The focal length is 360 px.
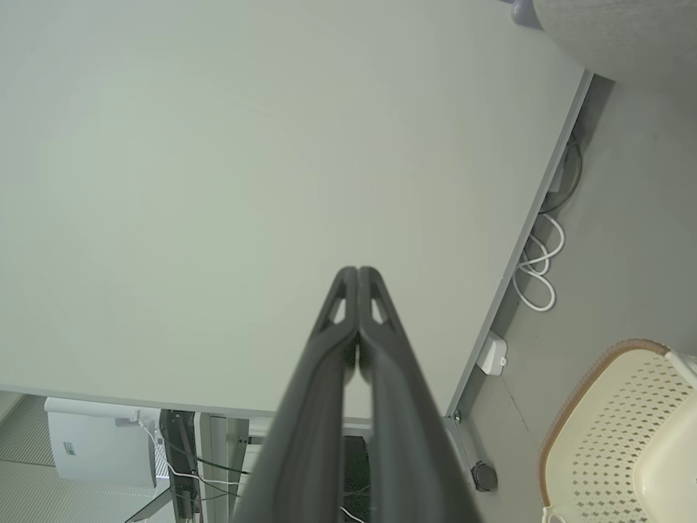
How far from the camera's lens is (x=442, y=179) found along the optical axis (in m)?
0.661

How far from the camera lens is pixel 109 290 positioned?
2.414 feet

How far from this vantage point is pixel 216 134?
1.987 feet

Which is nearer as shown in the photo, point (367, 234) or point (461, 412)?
point (367, 234)

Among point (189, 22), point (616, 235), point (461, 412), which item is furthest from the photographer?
point (461, 412)

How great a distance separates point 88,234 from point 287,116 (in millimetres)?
442

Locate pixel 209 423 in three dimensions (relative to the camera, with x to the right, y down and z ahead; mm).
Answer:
(-367, 428, 941)

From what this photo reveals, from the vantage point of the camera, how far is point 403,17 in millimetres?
537

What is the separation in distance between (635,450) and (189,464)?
3.181ft

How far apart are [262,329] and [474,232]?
50.4 cm

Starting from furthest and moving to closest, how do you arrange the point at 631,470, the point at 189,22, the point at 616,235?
the point at 616,235 → the point at 189,22 → the point at 631,470

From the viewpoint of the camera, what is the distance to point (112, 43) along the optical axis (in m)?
0.535

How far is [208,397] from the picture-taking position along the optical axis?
2.922 ft

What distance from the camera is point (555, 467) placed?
470 millimetres

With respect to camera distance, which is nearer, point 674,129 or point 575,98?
point 674,129

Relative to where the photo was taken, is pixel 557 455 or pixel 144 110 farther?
pixel 144 110

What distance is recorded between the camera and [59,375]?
83.5 centimetres

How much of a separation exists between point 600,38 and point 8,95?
817 millimetres

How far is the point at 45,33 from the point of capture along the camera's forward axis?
1.719 ft

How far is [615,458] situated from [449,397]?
48.7cm

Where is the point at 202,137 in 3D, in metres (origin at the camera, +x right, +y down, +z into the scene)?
(-0.250, -0.212, 0.607)

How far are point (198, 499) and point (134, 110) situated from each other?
92.9 centimetres

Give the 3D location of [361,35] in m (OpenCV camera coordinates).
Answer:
(0.020, -0.354, 0.547)
